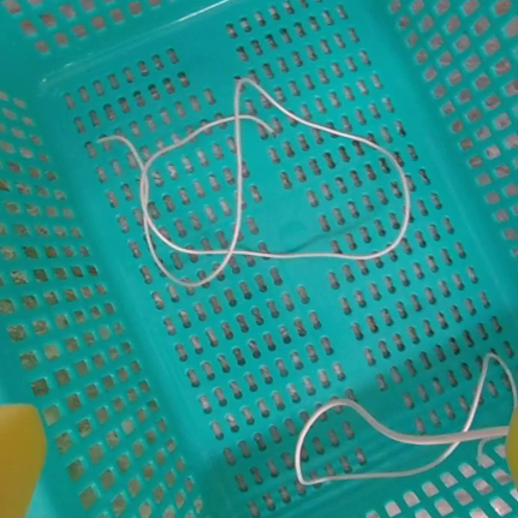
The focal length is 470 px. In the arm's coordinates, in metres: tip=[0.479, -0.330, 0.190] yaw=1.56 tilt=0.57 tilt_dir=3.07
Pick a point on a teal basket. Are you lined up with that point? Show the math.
Teal basket: pixel (498, 73)
Going straight down, the gripper lands at: (263, 357)
Offset right in the image ≈ 0.107 m
Offset up in the image ≈ 0.130 m
Image right, in the arm's axes = (cos(yaw), sin(yaw)) = (cos(1.56), sin(1.56)) = (0.011, 1.000)
Image up, in the arm's axes = (-sin(yaw), cos(yaw)) = (-1.000, 0.011)
Move = offset right × image right + offset up × image up = 0.107 × (0.011, 1.000) + 0.130 × (-1.000, 0.011) = (-0.129, 0.108) m
New position = tip + move = (0.479, -0.330) + (-0.129, 0.108) = (0.350, -0.222) m
Distance to move = √((-0.129)² + 0.108²) = 0.168 m
Lined up (within 0.02 m)? 0.168 ≥ 0.02, so no
